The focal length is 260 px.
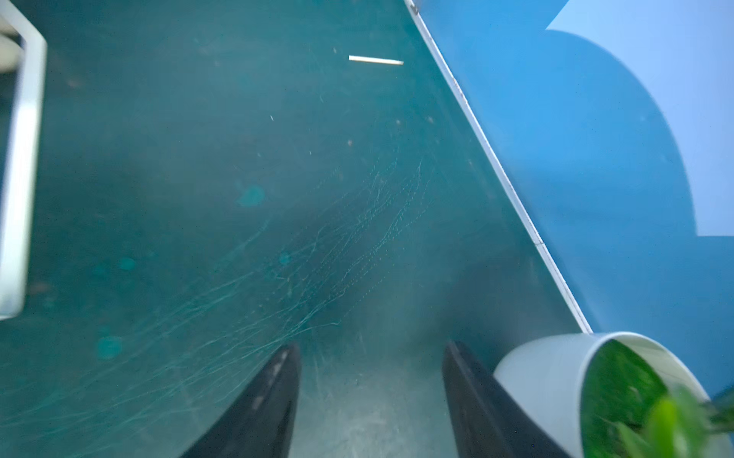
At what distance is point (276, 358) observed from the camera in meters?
0.083

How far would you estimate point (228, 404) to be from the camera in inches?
6.17

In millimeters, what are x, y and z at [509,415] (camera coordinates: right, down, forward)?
(34, 44, 61)

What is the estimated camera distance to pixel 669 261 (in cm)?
22.6

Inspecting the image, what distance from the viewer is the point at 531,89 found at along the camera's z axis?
0.292m

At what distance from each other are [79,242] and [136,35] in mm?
179

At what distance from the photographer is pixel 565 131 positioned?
0.895 feet

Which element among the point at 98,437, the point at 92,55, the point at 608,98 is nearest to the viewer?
the point at 98,437

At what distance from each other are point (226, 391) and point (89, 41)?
28.6cm

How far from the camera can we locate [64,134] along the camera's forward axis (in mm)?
186

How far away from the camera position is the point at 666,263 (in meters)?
0.228

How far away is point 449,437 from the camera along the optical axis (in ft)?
0.591

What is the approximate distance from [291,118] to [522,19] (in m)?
0.273

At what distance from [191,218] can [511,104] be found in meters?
0.356

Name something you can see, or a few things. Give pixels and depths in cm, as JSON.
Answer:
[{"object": "small white pot", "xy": [543, 380], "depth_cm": 14.5}, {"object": "stick", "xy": [375, 60], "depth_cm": 29.2}]

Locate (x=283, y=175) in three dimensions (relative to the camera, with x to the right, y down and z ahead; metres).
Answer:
(-0.070, -0.034, 0.217)

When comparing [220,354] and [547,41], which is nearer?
[220,354]

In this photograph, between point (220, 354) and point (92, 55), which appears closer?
point (220, 354)
